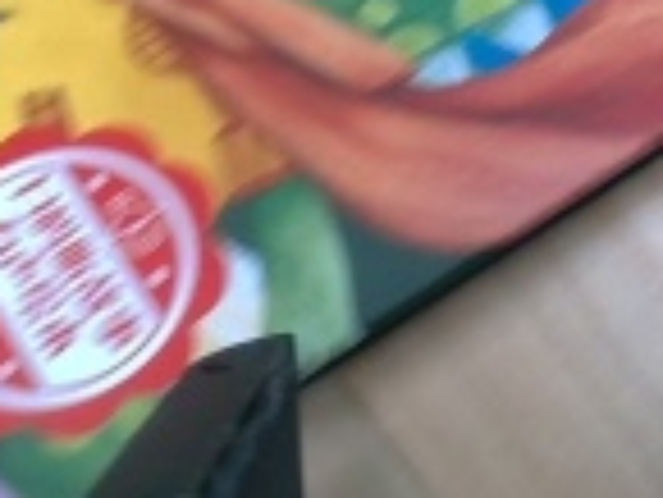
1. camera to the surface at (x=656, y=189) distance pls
12.1 cm
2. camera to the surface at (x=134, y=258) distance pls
12.6 cm
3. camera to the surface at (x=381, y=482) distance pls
11.0 cm
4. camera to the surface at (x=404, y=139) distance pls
12.9 cm
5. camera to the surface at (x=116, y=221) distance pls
12.9 cm
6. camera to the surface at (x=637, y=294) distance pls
11.6 cm
